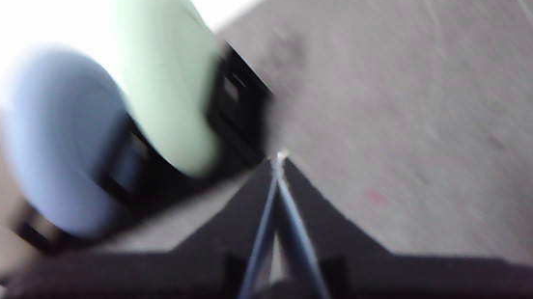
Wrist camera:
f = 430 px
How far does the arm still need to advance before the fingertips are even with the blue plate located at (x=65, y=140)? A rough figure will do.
27 cm
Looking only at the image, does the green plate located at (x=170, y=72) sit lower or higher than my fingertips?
higher
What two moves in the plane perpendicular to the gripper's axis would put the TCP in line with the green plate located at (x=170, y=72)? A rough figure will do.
9 cm left, 5 cm down
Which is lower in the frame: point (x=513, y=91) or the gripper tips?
the gripper tips
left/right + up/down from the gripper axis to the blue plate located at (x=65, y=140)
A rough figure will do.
21 cm left, 13 cm down
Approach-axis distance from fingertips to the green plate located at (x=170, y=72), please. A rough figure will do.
23 cm
